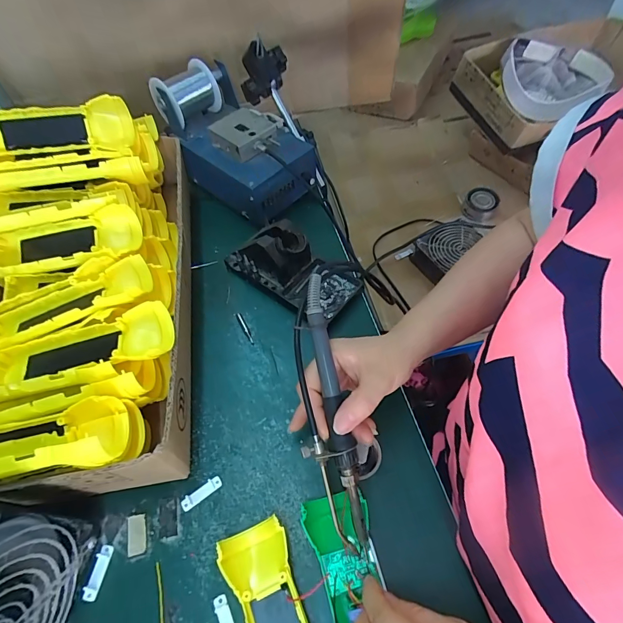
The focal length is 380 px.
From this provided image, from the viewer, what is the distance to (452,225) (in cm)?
69.1

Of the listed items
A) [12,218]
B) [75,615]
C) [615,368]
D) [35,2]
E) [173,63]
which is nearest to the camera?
[615,368]

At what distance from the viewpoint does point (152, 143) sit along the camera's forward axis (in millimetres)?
451

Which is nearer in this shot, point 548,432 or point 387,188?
point 548,432

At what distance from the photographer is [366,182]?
0.866m

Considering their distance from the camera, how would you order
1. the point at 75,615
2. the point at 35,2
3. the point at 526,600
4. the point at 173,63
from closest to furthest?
the point at 526,600
the point at 75,615
the point at 35,2
the point at 173,63

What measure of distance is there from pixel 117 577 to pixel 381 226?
66.2 cm

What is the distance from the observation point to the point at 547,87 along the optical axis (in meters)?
0.781

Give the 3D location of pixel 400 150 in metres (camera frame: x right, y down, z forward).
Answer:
(0.210, -0.380, 0.894)

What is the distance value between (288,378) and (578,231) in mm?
274

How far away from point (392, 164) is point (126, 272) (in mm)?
703

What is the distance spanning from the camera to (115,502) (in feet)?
1.101

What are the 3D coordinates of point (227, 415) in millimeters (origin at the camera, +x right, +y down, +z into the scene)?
(-83, 103, 376)

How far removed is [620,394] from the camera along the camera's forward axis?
0.177 meters

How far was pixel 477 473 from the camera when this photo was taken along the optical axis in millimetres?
242

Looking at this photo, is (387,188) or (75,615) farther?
(387,188)

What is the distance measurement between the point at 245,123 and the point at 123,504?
1.463 ft

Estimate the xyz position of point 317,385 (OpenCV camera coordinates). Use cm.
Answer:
(0.5, 5.8, 29.8)

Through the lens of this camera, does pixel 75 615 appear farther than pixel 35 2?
No

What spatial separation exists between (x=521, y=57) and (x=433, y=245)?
0.520 m

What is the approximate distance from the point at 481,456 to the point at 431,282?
19.68 inches

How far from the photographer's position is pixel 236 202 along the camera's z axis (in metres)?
0.512

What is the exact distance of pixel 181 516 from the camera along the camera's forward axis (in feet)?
1.075
